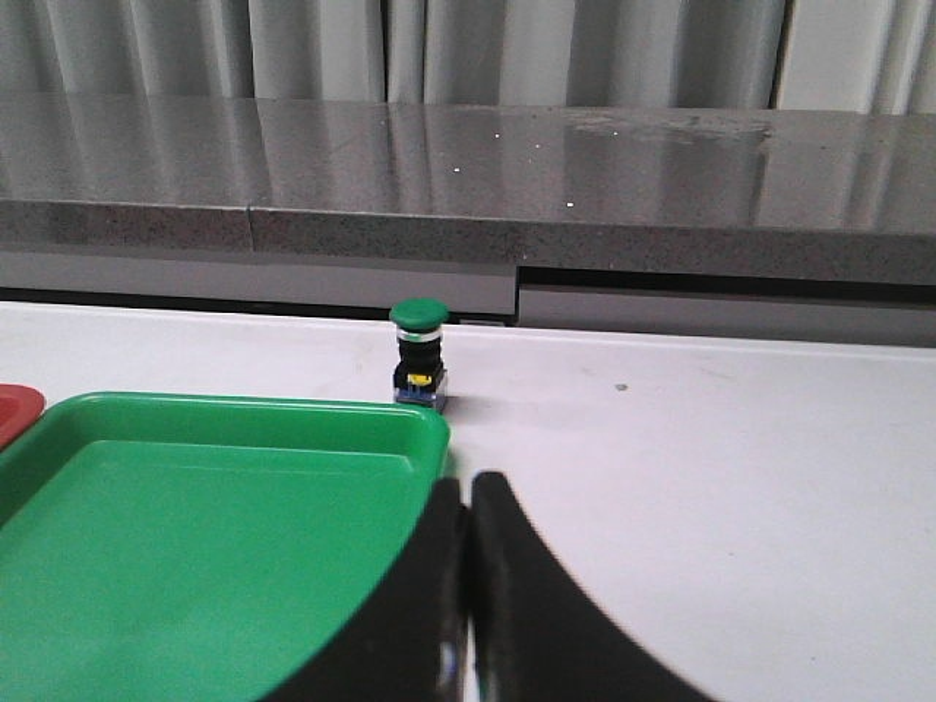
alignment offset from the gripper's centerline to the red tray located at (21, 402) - 27.0 centimeters to the left; 12.1 centimeters down
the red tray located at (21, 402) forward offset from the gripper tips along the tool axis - 30.0 centimeters
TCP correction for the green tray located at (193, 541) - 14.3 centimeters to the left; 16.1 centimeters down
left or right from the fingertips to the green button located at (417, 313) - Left
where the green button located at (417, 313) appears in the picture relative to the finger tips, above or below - Above
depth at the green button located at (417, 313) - 45.6 centimeters
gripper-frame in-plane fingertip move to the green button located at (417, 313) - 3.1 centimeters to the left; 7.6 centimeters down
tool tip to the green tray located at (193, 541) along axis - 21.6 centimeters
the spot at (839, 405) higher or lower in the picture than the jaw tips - Higher
